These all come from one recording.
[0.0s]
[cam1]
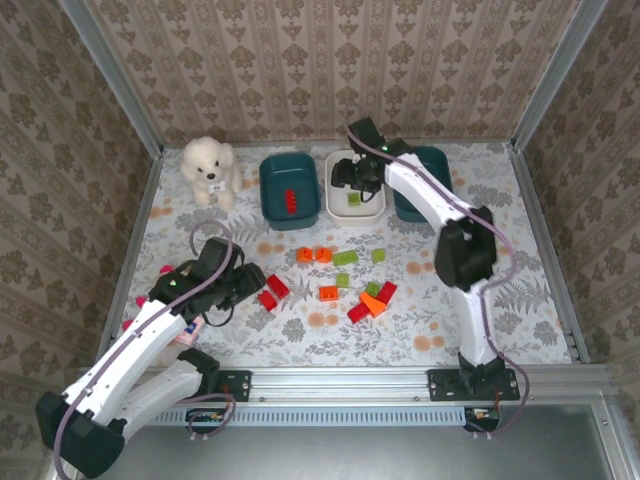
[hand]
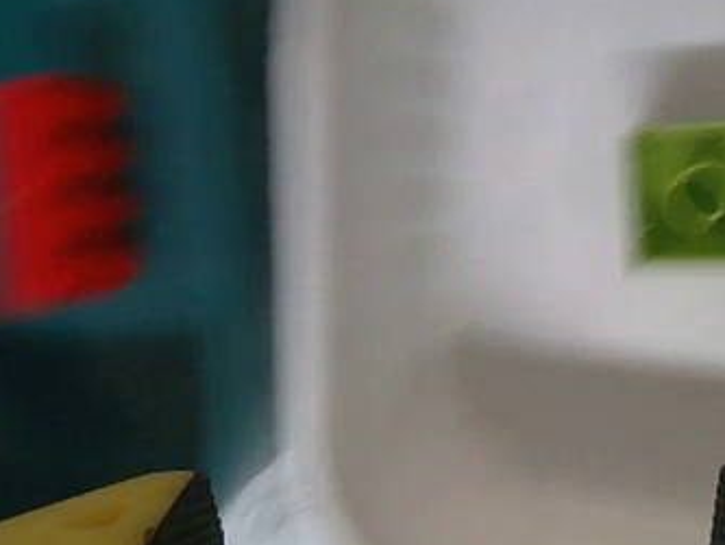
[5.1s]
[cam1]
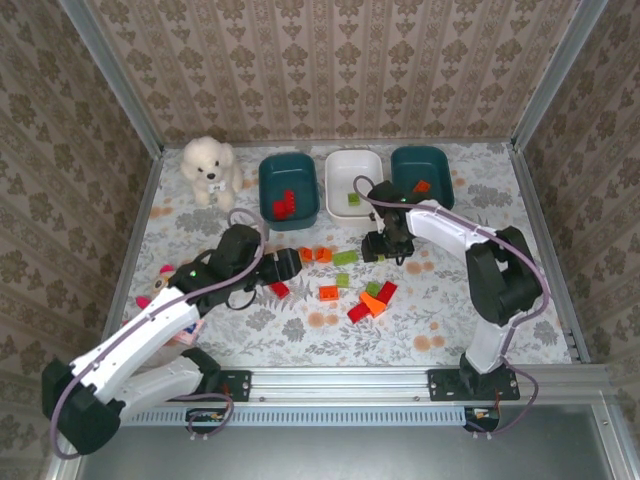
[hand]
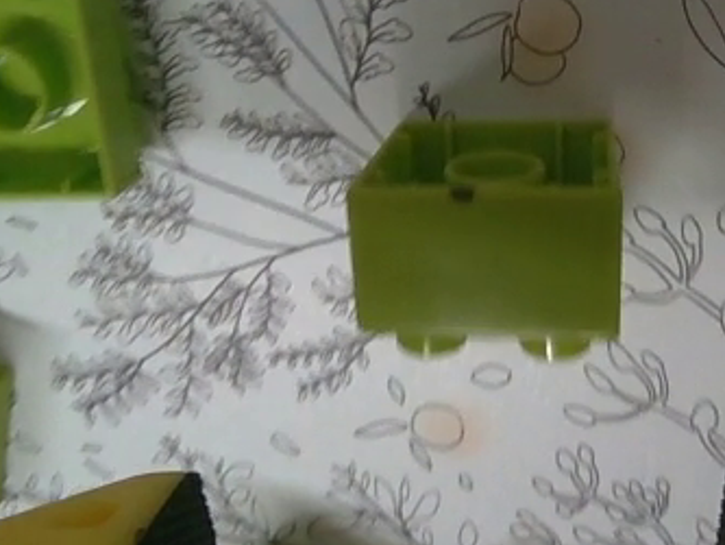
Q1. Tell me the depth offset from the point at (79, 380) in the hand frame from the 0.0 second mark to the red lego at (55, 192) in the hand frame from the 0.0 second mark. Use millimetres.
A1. -40

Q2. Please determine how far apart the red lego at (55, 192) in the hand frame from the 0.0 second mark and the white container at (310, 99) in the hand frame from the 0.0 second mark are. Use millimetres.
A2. 108

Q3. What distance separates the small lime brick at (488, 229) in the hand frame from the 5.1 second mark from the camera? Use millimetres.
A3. 96

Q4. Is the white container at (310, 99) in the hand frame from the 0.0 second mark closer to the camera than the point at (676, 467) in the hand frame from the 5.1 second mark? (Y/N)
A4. N

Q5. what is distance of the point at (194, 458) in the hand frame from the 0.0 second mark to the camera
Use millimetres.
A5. 278

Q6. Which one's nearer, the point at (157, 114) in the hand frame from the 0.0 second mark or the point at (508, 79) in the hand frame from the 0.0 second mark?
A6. point at (508, 79) in the hand frame from the 0.0 second mark

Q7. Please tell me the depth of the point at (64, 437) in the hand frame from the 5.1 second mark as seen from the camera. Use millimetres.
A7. 166

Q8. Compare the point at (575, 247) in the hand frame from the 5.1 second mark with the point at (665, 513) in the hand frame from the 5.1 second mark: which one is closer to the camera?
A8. point at (575, 247) in the hand frame from the 5.1 second mark

